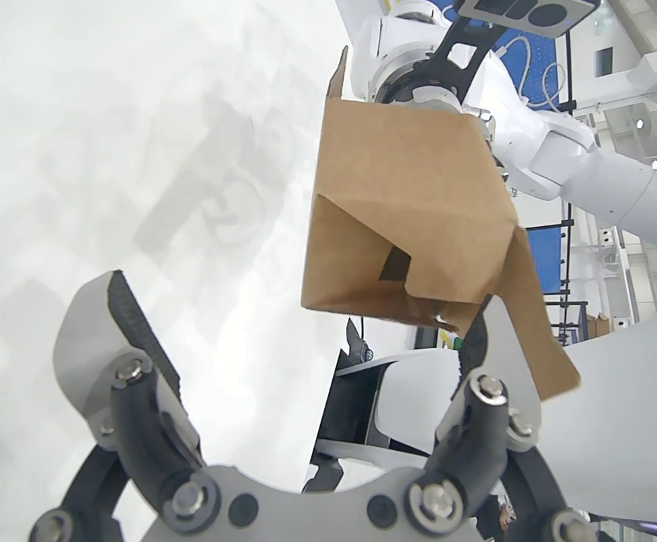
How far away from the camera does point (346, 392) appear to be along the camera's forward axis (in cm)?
87.0

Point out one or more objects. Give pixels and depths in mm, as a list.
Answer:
- carton (404, 206): 124 mm

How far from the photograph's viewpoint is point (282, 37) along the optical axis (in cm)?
39.5

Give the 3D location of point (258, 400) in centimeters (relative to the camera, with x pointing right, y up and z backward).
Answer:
(-7.2, -13.5, -32.8)

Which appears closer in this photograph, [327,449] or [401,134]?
[401,134]

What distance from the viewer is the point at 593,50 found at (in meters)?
4.37

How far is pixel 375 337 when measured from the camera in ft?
6.24

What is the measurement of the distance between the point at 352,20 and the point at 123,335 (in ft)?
8.12

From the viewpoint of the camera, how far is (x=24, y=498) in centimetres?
15.5

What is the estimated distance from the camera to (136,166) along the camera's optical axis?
0.762 feet

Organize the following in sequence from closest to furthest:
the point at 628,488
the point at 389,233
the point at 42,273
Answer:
the point at 389,233
the point at 42,273
the point at 628,488

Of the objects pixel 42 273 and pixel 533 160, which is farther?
pixel 533 160

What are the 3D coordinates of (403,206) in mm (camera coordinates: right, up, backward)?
(28, 24, -124)

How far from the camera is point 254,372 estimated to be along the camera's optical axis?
0.33m

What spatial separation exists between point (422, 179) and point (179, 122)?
0.23 m

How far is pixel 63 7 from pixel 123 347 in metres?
0.25

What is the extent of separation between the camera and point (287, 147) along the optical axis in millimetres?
394

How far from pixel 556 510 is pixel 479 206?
0.325 feet
